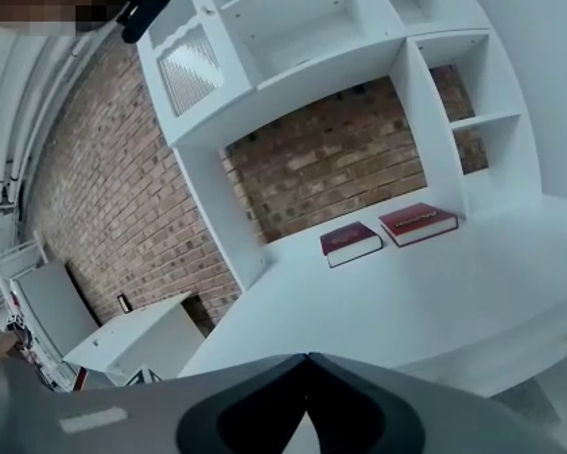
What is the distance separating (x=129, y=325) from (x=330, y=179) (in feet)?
4.337

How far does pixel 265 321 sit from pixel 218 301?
76.0 centimetres

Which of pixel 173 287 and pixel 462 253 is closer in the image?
pixel 462 253

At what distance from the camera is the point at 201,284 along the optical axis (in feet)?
3.513

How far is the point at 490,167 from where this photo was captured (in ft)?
1.648

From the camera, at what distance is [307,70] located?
0.453 metres

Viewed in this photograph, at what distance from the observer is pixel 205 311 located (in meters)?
1.116

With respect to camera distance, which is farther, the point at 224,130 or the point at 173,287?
the point at 173,287

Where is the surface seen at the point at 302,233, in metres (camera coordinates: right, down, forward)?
(0.072, 0.025, 0.781)

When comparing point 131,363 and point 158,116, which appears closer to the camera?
point 158,116

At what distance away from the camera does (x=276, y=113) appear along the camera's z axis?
669 millimetres

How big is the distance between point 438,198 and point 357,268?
393mm

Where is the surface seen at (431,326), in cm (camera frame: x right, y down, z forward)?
(19.1, 12.6, 20.1)

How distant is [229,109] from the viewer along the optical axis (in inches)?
20.63

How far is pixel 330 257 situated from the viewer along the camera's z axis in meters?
0.522

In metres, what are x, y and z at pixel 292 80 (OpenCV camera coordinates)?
(0.016, -0.384, 0.481)

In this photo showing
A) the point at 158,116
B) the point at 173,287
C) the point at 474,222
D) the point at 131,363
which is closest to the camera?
the point at 474,222

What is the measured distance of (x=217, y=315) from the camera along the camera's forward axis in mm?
1100

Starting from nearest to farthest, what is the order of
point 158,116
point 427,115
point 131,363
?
point 427,115 < point 158,116 < point 131,363

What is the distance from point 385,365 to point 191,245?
3.372 ft

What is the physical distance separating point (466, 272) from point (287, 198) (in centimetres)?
67.7

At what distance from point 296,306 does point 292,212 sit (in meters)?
0.489

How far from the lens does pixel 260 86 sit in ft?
1.560
